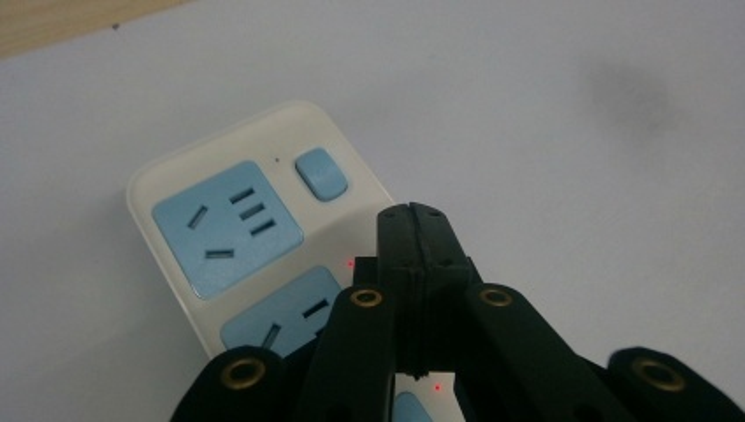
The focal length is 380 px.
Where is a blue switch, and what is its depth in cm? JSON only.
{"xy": [322, 174], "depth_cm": 12.4}
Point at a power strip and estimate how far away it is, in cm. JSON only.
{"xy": [257, 206], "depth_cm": 11.7}
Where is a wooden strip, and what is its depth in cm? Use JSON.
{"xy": [39, 21], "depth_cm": 16.9}
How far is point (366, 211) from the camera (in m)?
0.12
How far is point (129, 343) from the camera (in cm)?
12.4
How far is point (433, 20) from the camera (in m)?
0.21
